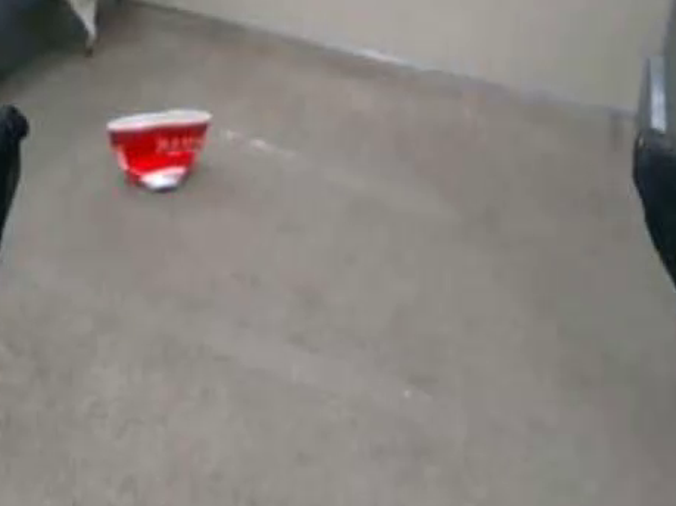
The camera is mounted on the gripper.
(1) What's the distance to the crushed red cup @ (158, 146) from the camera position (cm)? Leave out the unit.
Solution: 112.9
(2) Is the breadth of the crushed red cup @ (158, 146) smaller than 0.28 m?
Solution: yes
